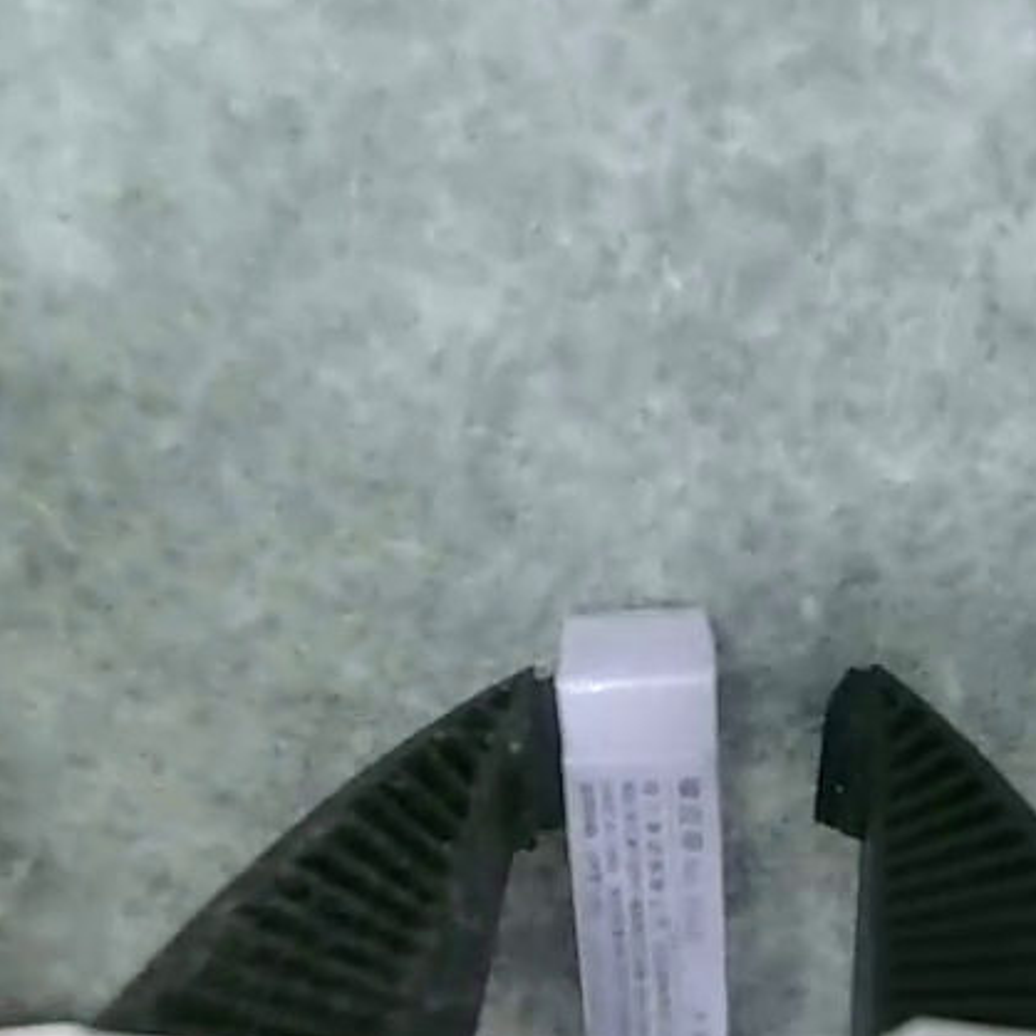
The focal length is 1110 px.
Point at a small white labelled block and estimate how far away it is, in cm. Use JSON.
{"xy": [650, 873], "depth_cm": 11.8}
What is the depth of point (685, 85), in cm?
9.8
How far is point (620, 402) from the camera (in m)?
0.109
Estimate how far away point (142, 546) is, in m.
0.116
